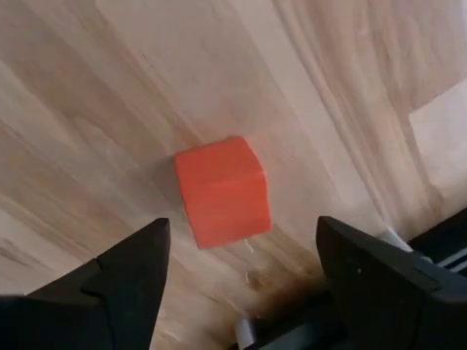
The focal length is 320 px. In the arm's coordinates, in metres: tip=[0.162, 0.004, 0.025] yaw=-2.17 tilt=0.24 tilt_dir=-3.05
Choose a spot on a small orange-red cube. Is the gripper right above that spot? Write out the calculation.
Small orange-red cube: at (221, 191)
Where the gripper would land: (241, 212)
Error right in the image ~ -0.008 m
Error up in the image ~ 0.010 m
Image right, in the arm's axes = (cos(yaw), sin(yaw)) = (cos(-2.17), sin(-2.17)) = (-0.564, -0.826)
Image up, in the arm's axes = (-sin(yaw), cos(yaw)) = (0.826, -0.564)
Move = error right * image right + error up * image up = -0.008 * (-0.564, -0.826) + 0.010 * (0.826, -0.564) = (0.013, 0.001) m
New position = tip + move = (0.162, 0.004) + (0.013, 0.001) = (0.175, 0.005) m
Distance to move = sqrt(0.013**2 + 0.001**2) = 0.013 m
Lined up (within 0.02 m)? 0.013 < 0.02, so yes
